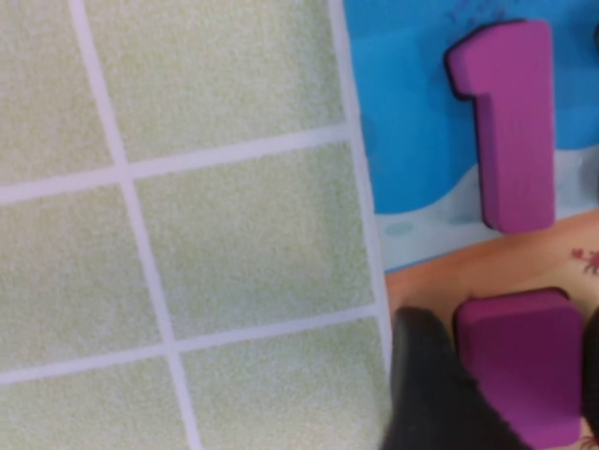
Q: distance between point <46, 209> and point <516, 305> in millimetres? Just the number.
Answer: 95
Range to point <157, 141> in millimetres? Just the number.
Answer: 113
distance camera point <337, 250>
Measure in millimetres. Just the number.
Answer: 119
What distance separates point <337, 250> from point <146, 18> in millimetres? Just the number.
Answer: 58
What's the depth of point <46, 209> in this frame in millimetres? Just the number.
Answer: 117
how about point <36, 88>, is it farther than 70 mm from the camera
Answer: yes
